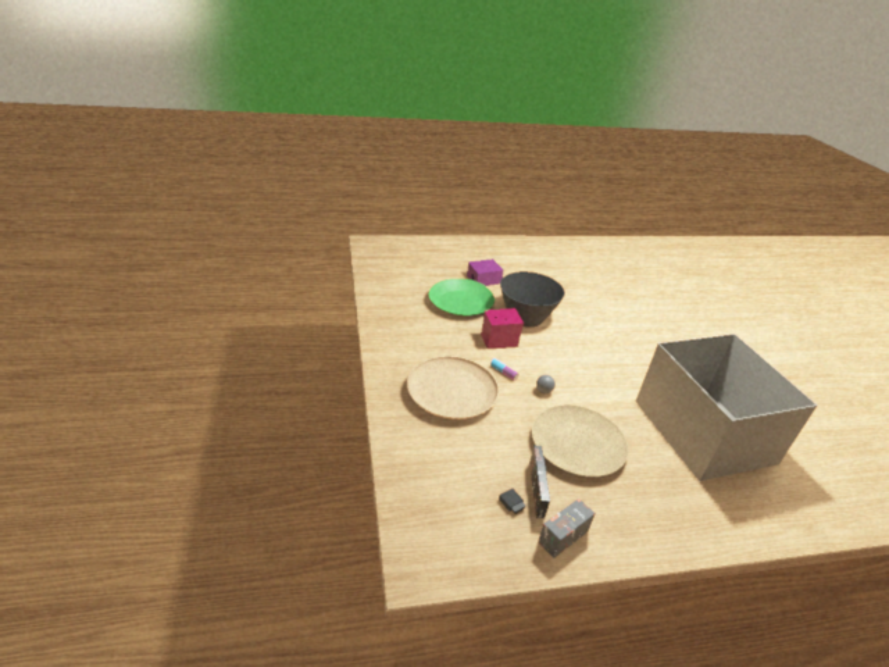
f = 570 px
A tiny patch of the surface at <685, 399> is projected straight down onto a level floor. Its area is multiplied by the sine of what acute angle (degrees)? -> 0°
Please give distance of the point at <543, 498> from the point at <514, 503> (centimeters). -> 5.3 cm
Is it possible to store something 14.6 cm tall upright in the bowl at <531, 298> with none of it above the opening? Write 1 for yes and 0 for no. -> 0
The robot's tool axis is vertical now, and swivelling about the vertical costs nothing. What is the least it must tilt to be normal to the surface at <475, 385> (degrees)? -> 1°
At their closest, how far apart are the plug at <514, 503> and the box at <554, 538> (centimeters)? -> 5.4 cm
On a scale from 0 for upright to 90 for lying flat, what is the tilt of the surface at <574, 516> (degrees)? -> 89°
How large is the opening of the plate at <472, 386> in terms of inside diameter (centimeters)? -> 17.7 cm
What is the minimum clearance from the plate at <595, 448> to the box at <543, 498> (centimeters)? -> 0.8 cm
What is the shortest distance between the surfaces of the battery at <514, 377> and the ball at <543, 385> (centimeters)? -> 4.1 cm
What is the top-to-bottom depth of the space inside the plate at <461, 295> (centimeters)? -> 1.9 cm
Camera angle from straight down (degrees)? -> 54°
